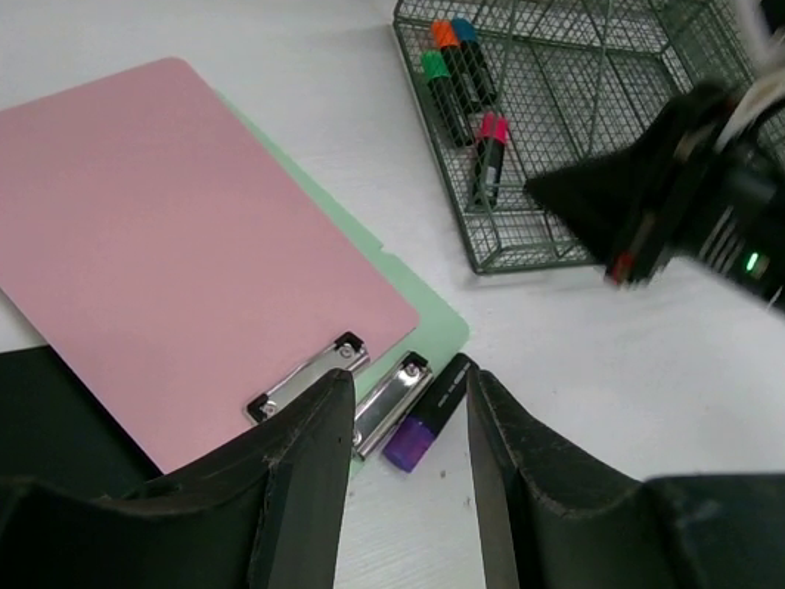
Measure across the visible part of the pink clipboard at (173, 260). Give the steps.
Actual size ≈ 27.2 cm
Endpoints: (34, 102), (278, 379)
Size in the image = √((278 − 34)² + (379 − 102)²) = 369 px
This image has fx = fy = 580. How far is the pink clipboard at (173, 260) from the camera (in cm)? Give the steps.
Depth = focal length × actual size / size in the image = 580 × 27.2 / 369 = 42.8 cm
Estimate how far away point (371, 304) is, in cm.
45.5
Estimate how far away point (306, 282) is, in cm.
44.0
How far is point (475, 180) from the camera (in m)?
0.536
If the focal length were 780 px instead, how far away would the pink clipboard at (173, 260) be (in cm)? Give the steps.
Depth = focal length × actual size / size in the image = 780 × 27.2 / 369 = 57.5 cm
